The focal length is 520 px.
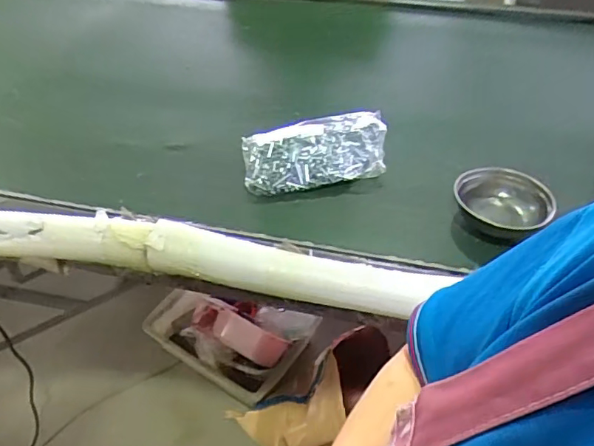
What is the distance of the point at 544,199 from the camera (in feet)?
2.727

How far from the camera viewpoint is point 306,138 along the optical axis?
100.1cm

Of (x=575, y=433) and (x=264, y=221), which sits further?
(x=264, y=221)

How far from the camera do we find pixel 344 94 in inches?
52.22

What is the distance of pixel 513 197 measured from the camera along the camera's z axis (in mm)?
902

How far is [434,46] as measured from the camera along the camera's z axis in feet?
4.356

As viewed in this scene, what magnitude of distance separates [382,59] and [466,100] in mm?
248

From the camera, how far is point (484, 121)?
135.8 centimetres

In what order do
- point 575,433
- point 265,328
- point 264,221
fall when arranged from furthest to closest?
point 265,328
point 264,221
point 575,433

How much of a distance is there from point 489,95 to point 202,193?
2.617ft

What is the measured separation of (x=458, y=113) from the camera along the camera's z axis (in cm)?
139.3

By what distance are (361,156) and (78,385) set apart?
1186mm

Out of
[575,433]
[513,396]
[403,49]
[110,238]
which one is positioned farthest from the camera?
[403,49]

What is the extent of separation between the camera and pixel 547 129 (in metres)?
1.263

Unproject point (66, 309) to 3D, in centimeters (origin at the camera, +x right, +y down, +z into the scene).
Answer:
(-94.3, 35.2, 210.7)

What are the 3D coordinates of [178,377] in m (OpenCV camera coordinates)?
(-0.388, 0.507, 1.687)

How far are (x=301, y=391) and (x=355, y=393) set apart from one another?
369mm

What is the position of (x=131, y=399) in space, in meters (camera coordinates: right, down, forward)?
(-0.517, 0.554, 1.616)

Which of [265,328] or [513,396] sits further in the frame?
[265,328]

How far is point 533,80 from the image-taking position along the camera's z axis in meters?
1.273

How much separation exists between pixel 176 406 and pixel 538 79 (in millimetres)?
1386

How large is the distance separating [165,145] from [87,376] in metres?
0.953

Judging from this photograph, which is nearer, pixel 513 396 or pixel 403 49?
pixel 513 396
